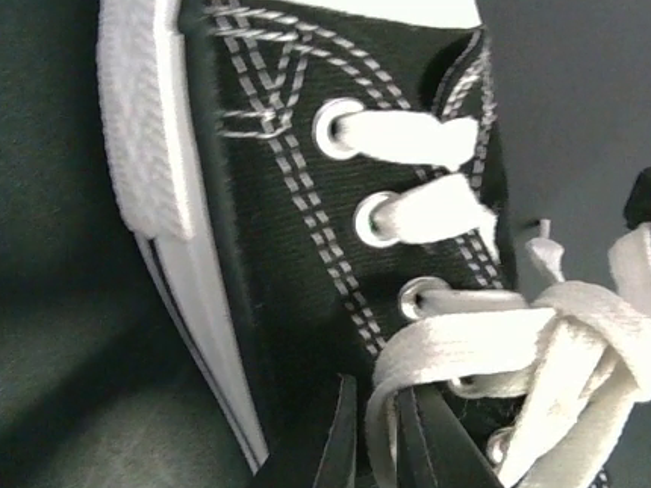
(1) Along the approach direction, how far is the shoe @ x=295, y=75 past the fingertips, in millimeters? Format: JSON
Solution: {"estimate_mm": 15}
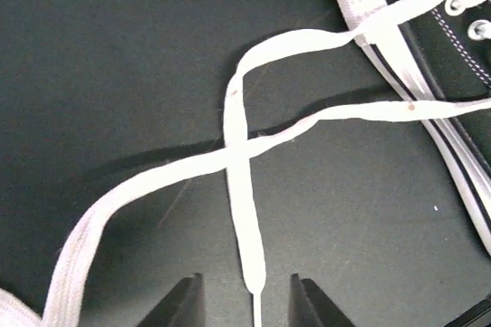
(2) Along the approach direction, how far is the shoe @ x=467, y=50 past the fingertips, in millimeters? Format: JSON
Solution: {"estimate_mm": 96}
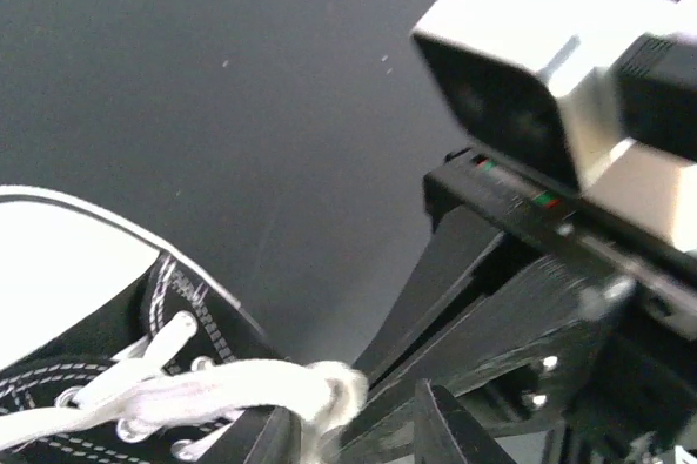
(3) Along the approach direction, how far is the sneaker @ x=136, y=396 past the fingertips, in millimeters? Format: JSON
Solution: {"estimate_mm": 31}
